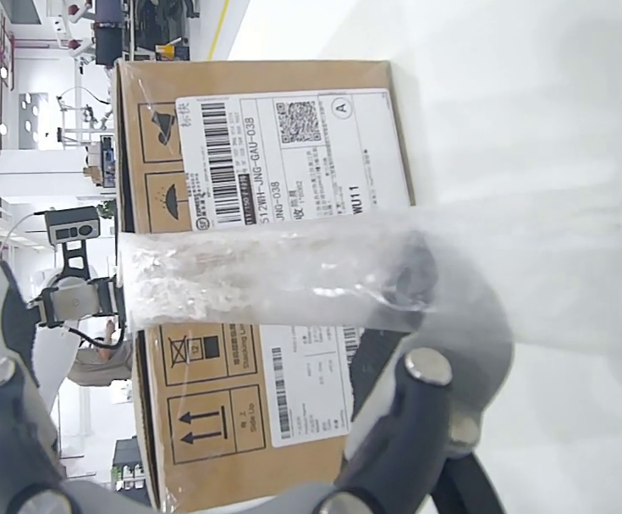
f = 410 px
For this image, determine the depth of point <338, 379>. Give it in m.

0.233 metres

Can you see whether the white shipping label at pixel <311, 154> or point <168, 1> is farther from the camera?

Point <168, 1>

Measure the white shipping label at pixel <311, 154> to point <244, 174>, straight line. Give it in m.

0.041 metres

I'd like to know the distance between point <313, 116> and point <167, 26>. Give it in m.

5.158 metres

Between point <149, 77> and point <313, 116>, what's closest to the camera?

Point <149, 77>

